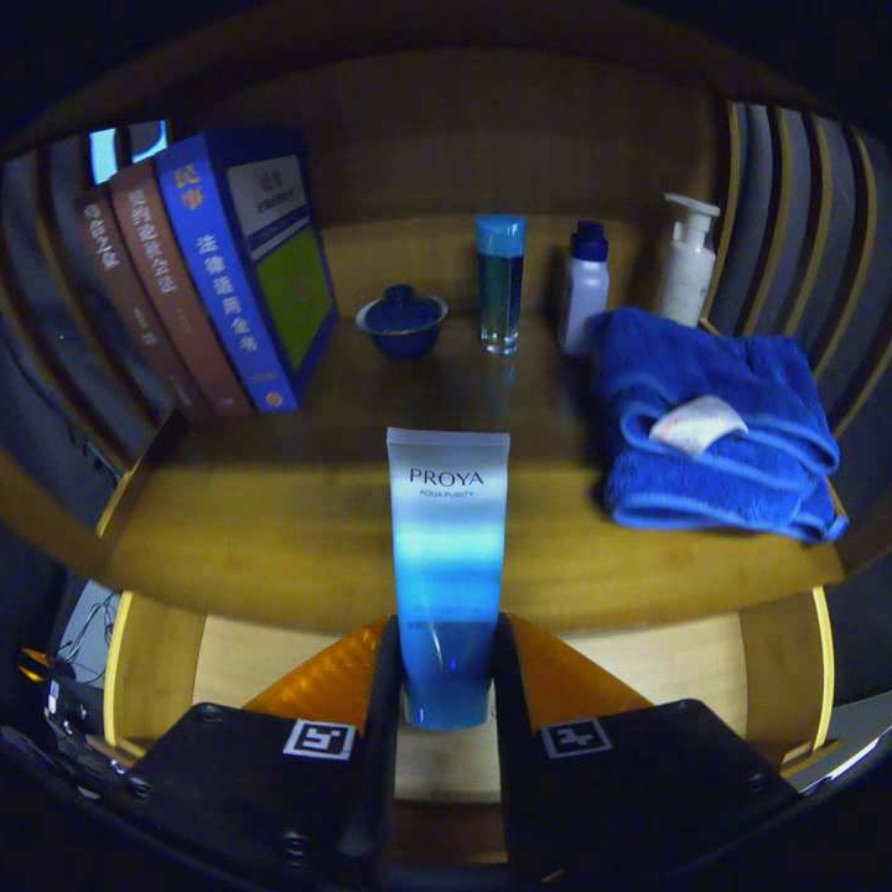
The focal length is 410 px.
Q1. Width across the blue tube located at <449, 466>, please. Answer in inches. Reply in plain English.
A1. Width-wise, the blue tube located at <449, 466> comes in at 1.2 in.

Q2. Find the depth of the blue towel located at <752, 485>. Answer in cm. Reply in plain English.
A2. The camera is separated from the blue towel located at <752, 485> by 18.5 cm.

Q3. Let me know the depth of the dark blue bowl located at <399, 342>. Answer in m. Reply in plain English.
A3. The camera is separated from the dark blue bowl located at <399, 342> by 0.323 m.

